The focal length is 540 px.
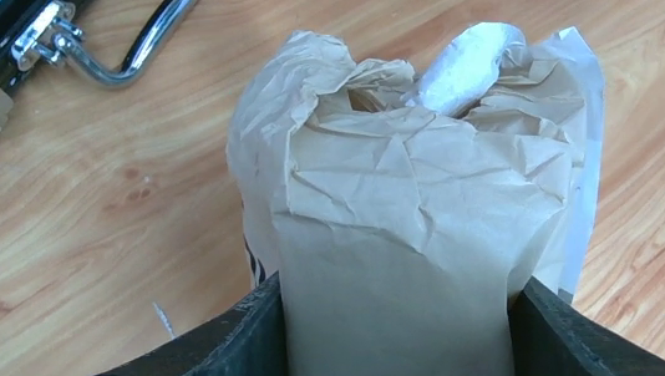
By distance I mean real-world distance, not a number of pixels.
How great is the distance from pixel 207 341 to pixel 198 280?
0.583 ft

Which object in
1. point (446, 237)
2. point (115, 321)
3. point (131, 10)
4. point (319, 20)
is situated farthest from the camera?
point (319, 20)

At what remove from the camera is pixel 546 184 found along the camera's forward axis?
0.371 feet

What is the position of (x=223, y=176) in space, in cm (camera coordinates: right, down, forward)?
(-5.3, -0.5, 28.0)

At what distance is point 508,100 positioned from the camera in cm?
13.8

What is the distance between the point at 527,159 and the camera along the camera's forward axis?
115mm

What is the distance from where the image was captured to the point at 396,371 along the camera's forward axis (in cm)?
11.2

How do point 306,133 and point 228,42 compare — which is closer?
point 306,133

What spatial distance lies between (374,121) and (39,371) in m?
0.206

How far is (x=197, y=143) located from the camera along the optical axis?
11.11 inches

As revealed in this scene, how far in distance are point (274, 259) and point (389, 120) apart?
4.0cm

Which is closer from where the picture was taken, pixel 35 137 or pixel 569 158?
pixel 569 158

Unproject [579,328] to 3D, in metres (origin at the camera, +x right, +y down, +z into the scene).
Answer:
(0.046, 0.026, 0.094)

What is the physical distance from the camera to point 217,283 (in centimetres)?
26.7

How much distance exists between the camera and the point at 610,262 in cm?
31.1

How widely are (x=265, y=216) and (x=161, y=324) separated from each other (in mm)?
163

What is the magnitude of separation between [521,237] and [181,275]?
0.195 metres

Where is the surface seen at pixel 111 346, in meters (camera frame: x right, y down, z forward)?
(-0.098, 0.071, 0.252)

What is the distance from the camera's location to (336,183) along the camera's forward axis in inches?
4.36

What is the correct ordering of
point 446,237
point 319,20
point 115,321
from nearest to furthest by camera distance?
1. point 446,237
2. point 115,321
3. point 319,20

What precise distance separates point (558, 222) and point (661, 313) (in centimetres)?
26.1

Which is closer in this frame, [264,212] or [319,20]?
[264,212]

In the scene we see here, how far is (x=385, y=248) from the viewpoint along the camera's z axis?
107 millimetres
